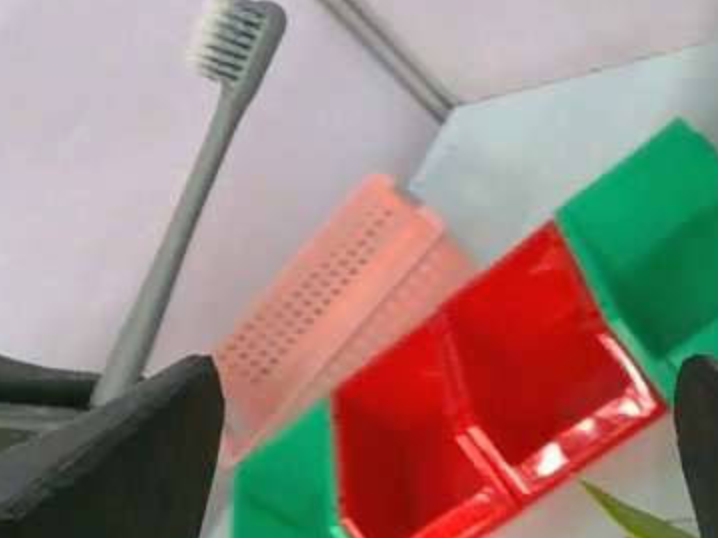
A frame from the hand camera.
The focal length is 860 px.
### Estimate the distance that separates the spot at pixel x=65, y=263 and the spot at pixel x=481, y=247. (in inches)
16 in

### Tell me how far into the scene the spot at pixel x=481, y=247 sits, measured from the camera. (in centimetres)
84 cm

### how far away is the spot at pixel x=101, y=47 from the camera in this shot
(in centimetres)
90 cm

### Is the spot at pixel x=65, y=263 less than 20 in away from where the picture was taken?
nope

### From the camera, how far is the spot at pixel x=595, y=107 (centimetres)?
84 cm

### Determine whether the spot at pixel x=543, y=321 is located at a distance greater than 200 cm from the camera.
nope

